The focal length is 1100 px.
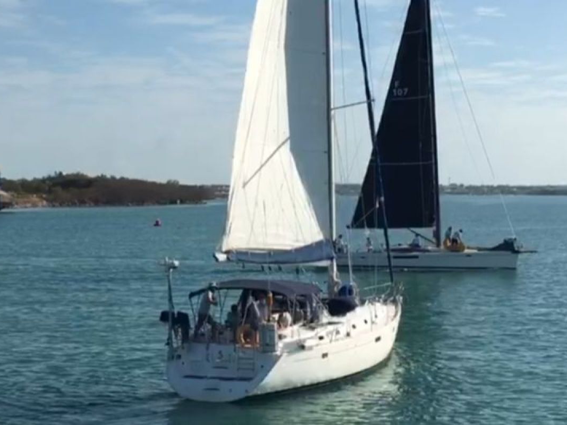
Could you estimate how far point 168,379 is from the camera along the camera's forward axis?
25547 millimetres

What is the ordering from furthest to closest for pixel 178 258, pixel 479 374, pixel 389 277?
pixel 178 258, pixel 389 277, pixel 479 374

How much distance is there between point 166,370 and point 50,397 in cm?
309

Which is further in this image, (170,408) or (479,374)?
(479,374)

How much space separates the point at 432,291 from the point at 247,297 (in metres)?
24.3

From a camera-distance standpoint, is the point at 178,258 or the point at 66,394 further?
the point at 178,258

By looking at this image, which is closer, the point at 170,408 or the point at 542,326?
the point at 170,408

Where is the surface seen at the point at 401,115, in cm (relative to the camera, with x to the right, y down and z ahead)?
(618, -508, 5784)

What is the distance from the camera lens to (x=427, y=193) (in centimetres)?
5767

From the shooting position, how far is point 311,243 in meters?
29.4

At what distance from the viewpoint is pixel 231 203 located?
2811 cm

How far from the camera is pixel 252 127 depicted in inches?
1129

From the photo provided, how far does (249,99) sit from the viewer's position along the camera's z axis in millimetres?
28731

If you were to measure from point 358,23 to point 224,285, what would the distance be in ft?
41.8

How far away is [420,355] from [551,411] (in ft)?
24.7

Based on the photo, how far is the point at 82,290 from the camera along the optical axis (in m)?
52.9

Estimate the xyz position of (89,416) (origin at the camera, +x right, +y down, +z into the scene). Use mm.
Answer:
(-4377, 4599, 24989)

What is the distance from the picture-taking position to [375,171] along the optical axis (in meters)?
35.0

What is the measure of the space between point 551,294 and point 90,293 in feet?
69.3

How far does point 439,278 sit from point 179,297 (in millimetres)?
14055

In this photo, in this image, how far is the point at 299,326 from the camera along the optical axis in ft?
88.1

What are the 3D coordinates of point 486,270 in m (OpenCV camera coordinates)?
(10.57, 3.00, 57.42)

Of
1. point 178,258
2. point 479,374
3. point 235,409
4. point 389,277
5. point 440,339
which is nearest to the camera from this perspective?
point 235,409
